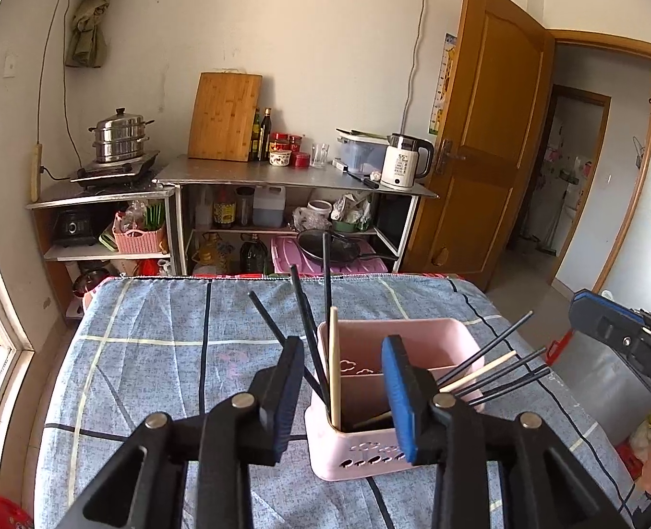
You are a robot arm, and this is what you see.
The point at (x=273, y=94) appears at a camera distance of 50.3 inches.
Between the point at (x=353, y=226) and the point at (x=244, y=76), the one more in the foreground is the point at (x=244, y=76).
The range from the camera to the point at (x=173, y=350) is 13.9 inches.
From the viewpoint of this photo, the point at (x=197, y=113) is 46.6 inches away.
In camera coordinates, the point at (x=512, y=183) has a depth of 58.9 inches.
The estimated depth of the point at (x=293, y=298) from the camera is 19.4 inches.
